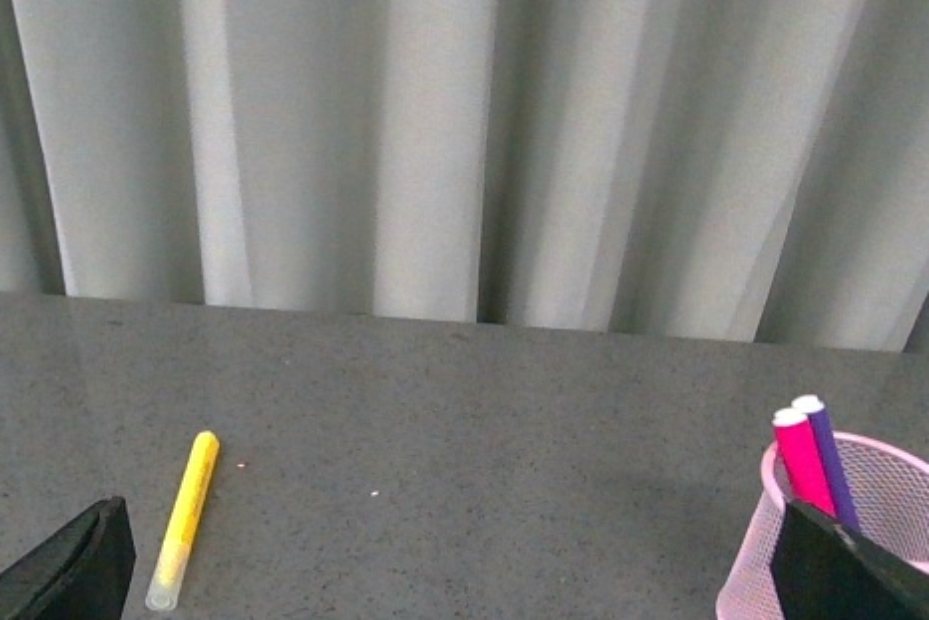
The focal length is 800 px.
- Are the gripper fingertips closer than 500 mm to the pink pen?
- yes
